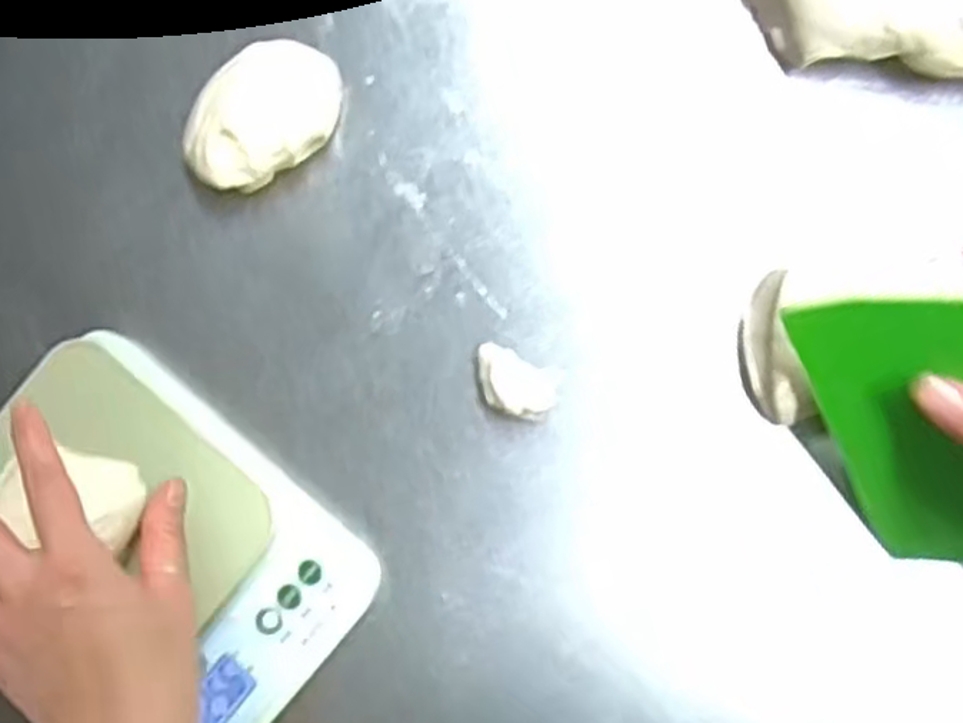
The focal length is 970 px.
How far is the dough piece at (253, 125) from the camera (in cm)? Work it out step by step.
Opposite edges: (188, 116), (340, 116)
Actual size ≈ 7.6 cm
Size in the image = 340 - 188 = 152 px
Distance from the camera = focal length × actual size / size in the image = 970 × 7.6 / 152 = 48.5 cm
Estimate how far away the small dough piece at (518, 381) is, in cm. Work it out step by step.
Opposite edges: (475, 366), (557, 404)
Actual size ≈ 4.2 cm
Size in the image = √((557 - 475)² + (404 - 366)²) = 90 px
Distance from the camera = focal length × actual size / size in the image = 970 × 4.2 / 90 = 45.3 cm
